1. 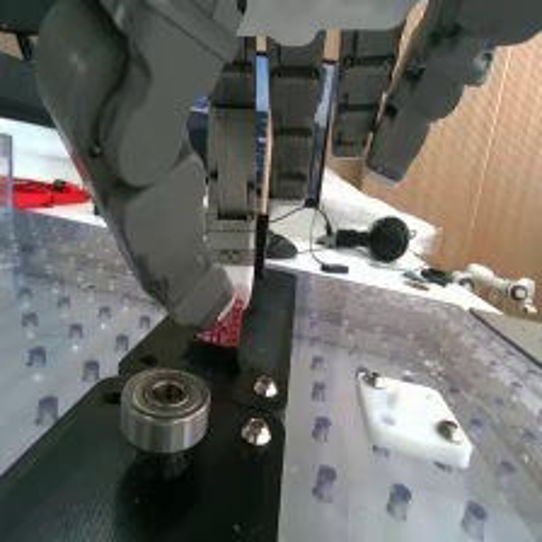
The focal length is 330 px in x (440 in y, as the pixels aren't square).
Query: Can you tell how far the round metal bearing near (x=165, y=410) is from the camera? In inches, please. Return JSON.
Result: {"answer_in": 3.3}
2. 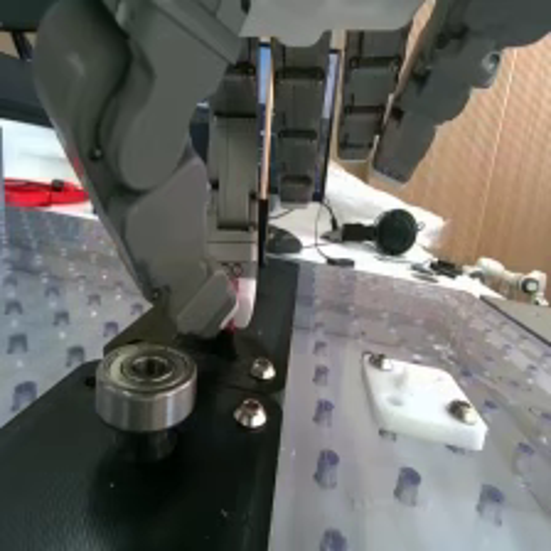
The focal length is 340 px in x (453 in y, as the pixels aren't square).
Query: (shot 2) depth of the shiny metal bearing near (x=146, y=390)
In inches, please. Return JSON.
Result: {"answer_in": 3.0}
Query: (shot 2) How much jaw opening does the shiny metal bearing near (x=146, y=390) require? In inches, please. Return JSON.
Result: {"answer_in": 0.9}
